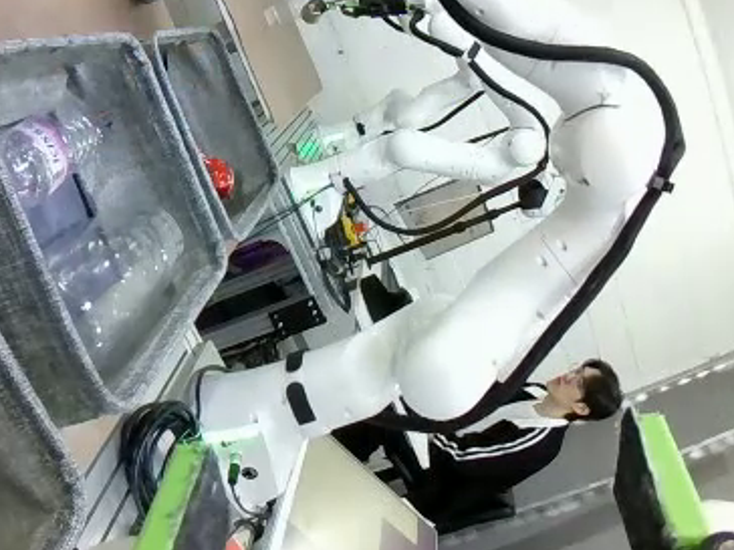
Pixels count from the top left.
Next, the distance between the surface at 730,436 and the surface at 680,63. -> 163.0 centimetres
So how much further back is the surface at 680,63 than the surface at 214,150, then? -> 209.8 centimetres
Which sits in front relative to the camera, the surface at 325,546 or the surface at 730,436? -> The surface at 325,546
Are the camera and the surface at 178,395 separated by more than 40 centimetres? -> Yes
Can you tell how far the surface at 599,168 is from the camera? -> 77.7 centimetres
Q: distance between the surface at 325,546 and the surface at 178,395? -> 35.1 centimetres
